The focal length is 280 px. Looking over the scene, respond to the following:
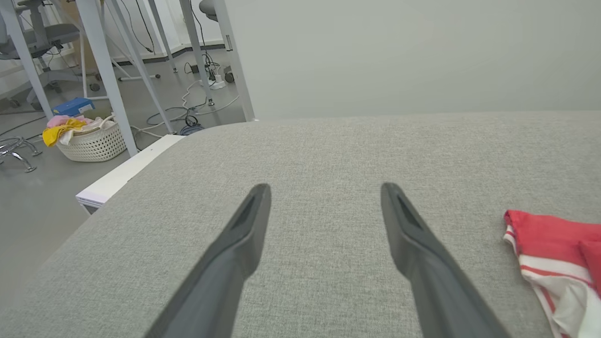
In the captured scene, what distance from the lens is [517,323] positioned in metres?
0.157

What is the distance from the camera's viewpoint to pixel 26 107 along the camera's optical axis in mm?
2259

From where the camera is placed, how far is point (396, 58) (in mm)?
589

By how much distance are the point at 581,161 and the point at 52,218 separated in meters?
1.408

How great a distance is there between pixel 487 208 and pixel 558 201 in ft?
0.202

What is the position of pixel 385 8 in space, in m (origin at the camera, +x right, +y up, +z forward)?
(0.167, 0.317, 0.539)

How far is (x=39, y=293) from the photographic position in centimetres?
25.0

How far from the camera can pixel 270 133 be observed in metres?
0.422

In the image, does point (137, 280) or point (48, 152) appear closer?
point (137, 280)

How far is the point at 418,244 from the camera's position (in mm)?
74

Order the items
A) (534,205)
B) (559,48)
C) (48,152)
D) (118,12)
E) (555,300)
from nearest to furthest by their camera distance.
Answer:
1. (555,300)
2. (534,205)
3. (559,48)
4. (118,12)
5. (48,152)

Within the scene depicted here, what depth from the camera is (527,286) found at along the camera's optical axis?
17.2 centimetres

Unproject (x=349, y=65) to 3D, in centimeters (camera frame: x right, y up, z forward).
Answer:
(11.1, 23.4, 62.1)

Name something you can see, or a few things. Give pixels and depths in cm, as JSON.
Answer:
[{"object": "bare cushion", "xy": [348, 143], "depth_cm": 35.4}, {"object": "shirt", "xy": [565, 245], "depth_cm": 17.1}, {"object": "basket", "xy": [92, 143], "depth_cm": 120.2}]

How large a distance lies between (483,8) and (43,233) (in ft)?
4.583

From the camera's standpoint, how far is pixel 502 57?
0.535 metres

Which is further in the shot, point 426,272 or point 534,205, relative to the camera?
point 534,205

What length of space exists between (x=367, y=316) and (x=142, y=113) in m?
1.880
